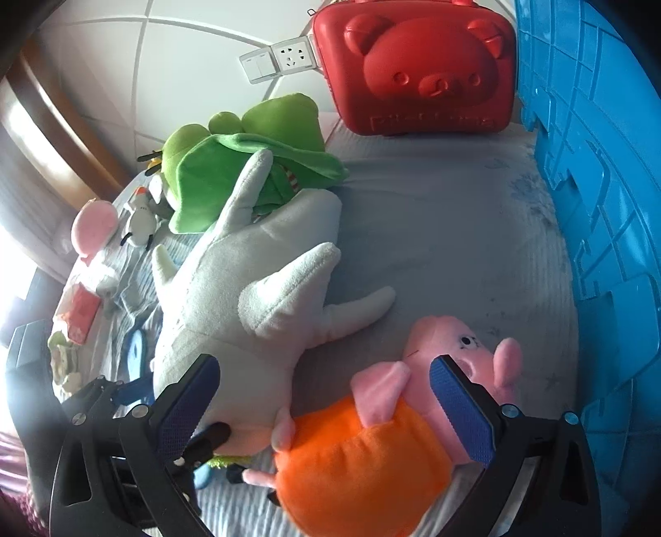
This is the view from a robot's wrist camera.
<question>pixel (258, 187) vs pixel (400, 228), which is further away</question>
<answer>pixel (400, 228)</answer>
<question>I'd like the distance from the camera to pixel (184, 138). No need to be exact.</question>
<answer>22 cm</answer>
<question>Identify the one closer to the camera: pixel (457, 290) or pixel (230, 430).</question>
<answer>pixel (230, 430)</answer>
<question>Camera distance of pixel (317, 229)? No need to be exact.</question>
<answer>21 cm</answer>
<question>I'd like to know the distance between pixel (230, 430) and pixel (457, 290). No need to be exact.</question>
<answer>23 cm</answer>
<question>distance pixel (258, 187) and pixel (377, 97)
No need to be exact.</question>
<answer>23 cm</answer>
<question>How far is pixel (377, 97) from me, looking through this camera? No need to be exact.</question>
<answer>28 cm</answer>
